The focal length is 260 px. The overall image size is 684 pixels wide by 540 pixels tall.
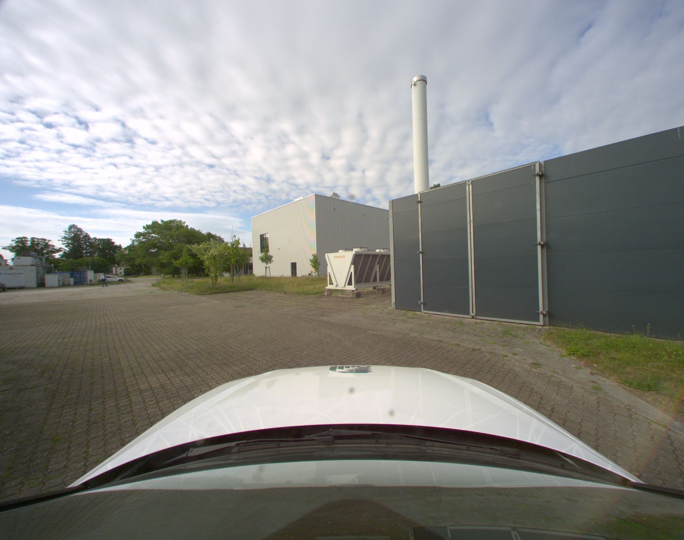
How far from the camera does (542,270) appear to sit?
19.2 ft

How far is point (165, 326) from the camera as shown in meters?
8.10

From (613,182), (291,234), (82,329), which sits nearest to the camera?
(613,182)

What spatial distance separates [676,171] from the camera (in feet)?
14.8

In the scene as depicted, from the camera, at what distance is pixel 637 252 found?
486cm

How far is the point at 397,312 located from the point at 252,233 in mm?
59559

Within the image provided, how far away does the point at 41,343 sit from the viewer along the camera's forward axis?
21.5 ft

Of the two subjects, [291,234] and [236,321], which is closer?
[236,321]

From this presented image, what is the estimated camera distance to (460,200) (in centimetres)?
709

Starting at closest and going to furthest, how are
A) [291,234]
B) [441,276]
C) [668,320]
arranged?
[668,320]
[441,276]
[291,234]

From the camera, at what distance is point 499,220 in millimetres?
6371

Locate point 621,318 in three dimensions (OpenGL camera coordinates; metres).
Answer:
(5.39, -0.97, -5.03)

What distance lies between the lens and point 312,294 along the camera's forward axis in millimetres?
16709

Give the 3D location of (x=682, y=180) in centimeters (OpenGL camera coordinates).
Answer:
(584, 151, -445)

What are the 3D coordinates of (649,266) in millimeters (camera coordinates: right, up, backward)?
(5643, 44, -4768)

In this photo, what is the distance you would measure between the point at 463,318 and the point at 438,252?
6.37 feet

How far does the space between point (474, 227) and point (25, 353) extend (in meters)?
10.8

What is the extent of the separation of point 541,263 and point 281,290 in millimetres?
16149

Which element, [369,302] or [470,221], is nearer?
[470,221]

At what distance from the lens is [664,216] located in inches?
182

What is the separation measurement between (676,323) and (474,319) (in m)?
3.36

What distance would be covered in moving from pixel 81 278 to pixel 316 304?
62402mm
